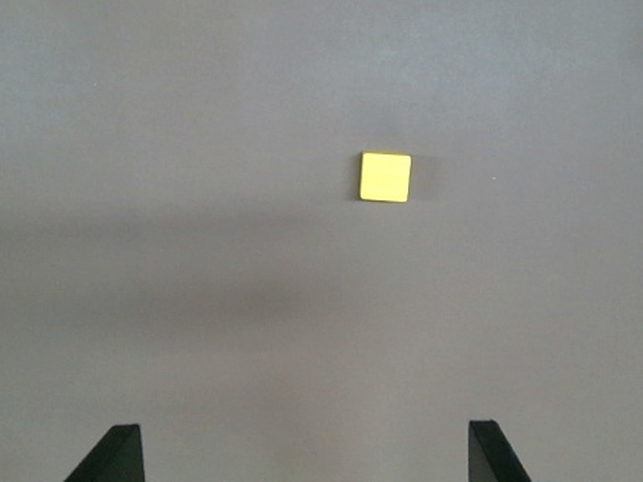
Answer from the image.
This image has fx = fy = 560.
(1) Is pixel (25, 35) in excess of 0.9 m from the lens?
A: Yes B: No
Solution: B
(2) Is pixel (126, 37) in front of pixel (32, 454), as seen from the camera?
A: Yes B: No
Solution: A
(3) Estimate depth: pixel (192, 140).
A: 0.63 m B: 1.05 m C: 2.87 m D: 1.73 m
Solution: A
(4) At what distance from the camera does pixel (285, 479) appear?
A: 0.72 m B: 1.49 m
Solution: A
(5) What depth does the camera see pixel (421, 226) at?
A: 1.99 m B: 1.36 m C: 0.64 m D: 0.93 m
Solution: C
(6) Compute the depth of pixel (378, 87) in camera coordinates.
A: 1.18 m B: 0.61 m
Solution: B
